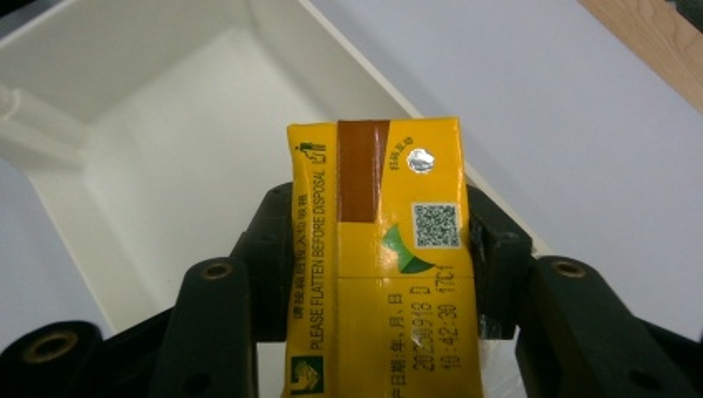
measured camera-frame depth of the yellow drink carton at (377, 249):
8 cm.
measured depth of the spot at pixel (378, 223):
8 cm.
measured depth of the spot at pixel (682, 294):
22 cm.
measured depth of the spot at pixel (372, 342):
8 cm.
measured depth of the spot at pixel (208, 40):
29 cm.
